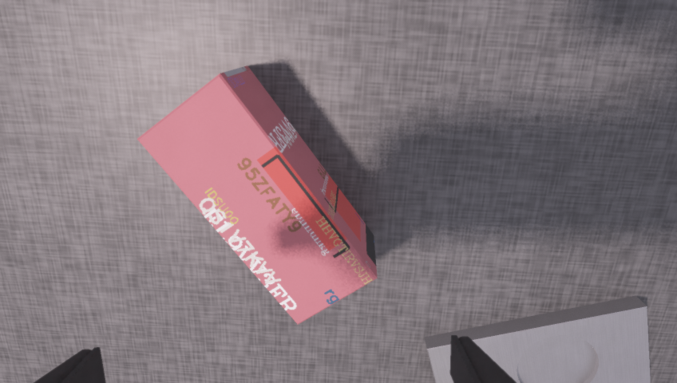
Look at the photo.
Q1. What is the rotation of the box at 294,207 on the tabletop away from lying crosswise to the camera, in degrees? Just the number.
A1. 55

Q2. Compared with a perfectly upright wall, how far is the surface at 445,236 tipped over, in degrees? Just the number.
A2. 90

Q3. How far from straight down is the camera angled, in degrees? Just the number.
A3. 20

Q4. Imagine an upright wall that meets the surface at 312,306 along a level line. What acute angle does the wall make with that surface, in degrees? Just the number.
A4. 90

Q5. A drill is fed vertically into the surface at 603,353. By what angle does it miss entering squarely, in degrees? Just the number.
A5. 0

